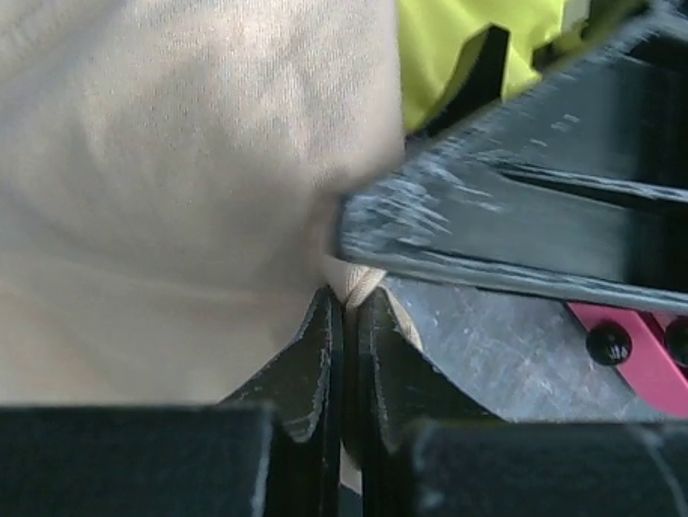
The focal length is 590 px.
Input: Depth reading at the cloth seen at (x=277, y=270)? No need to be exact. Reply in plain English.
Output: It's 161 mm away.
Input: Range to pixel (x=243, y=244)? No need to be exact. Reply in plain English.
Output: Roughly 163 mm.
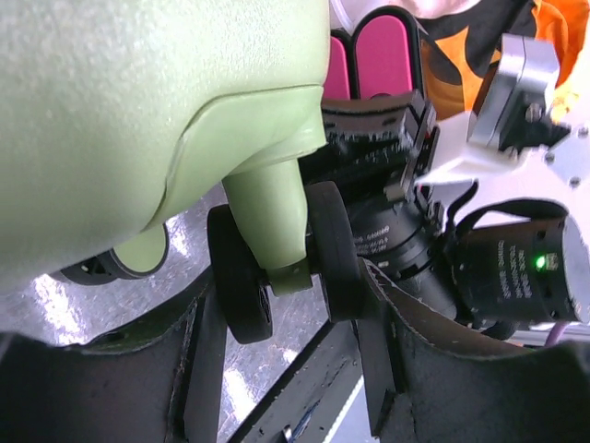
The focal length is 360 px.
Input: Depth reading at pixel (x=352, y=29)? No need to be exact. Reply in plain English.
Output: It's 349 mm away.
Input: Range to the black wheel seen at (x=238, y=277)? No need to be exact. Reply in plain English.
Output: Roughly 124 mm.
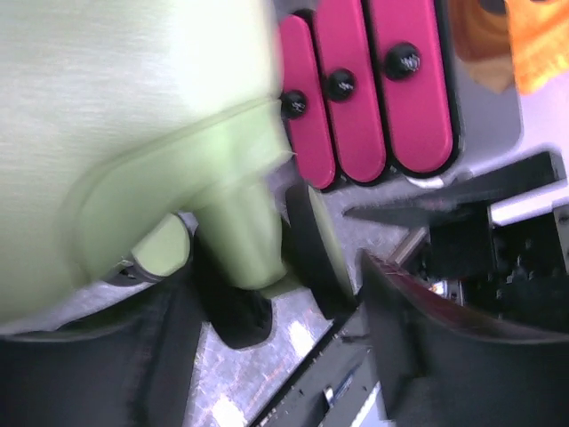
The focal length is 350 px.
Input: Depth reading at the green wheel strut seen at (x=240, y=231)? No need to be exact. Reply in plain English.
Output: It's 116 mm away.
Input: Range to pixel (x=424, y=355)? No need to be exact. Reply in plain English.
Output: Roughly 76 mm.
